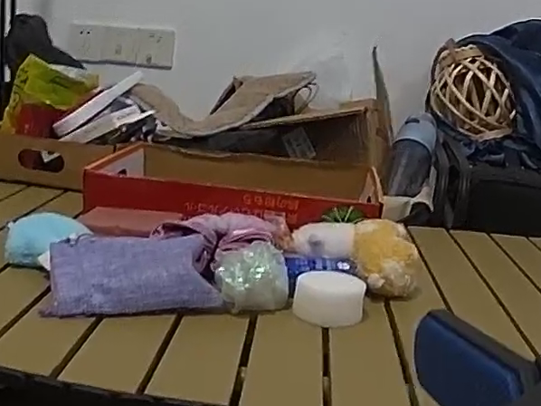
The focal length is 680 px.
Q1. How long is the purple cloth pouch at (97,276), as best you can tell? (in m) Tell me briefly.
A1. I'd say 0.121 m.

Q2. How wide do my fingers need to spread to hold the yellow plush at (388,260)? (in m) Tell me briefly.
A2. Around 0.062 m across.

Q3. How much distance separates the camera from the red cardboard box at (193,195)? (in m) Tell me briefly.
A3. About 0.725 m.

